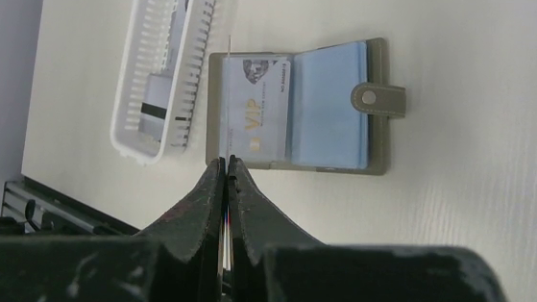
Given a maximum jaw aperture of 4 centimeters, is the thin credit card too wide to be grasped between the jaws? -> Yep
Where the thin credit card is the reference, is the card holder at [381, 100] right or left of it in the photo? -> Right
